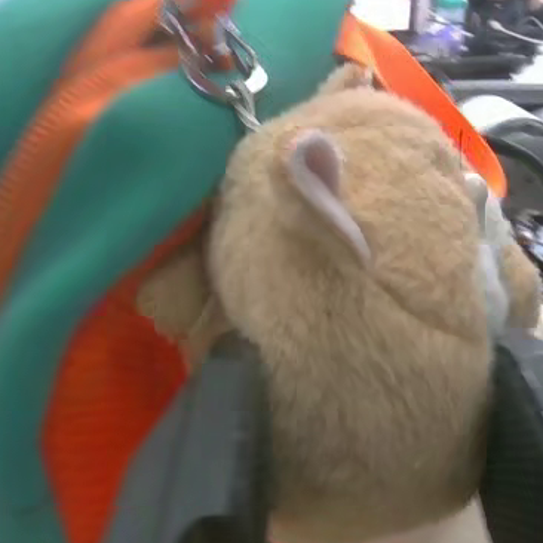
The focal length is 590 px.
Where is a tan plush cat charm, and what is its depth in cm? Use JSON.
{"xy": [379, 359], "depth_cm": 7.8}
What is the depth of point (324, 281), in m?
0.081
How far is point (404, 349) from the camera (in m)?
0.079
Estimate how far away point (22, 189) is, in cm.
9.3
